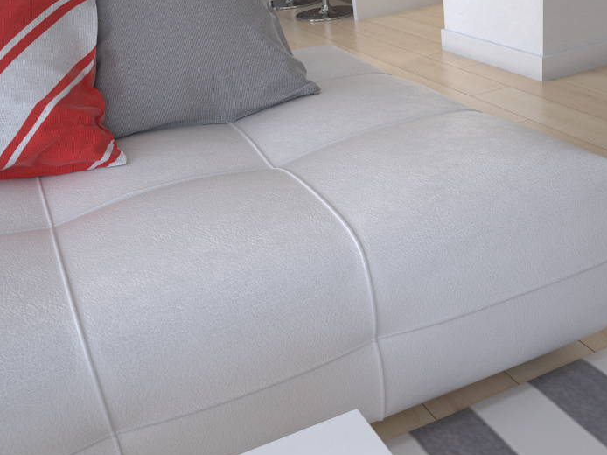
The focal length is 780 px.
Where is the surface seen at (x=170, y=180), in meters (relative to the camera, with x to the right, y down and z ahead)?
(-0.24, -0.09, 1.44)

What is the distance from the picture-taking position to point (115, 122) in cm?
162

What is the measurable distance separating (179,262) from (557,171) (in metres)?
0.63

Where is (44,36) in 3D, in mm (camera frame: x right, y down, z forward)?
(-488, -360, 1502)

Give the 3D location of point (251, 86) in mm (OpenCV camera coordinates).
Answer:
(-111, -304, 1687)

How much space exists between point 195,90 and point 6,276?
0.65 meters

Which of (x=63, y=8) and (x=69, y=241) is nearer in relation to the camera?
(x=69, y=241)

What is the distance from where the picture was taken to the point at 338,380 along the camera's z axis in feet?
3.95

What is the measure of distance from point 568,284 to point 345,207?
42cm

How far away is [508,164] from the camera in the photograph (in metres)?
1.28

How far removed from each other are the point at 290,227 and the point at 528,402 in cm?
55

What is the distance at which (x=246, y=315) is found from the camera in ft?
3.62

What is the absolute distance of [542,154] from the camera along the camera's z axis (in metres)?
1.30

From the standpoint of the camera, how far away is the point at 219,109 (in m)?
1.71

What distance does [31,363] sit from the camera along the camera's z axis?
3.36 ft

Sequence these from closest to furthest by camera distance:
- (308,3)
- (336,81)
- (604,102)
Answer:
(336,81)
(604,102)
(308,3)

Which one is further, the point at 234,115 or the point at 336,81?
the point at 336,81

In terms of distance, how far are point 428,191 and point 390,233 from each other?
11cm

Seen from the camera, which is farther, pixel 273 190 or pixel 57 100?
pixel 57 100

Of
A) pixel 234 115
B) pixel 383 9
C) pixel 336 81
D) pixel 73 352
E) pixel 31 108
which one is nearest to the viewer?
pixel 73 352

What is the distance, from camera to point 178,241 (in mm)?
1178

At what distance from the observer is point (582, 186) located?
1.27m

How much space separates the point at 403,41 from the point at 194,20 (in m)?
2.53
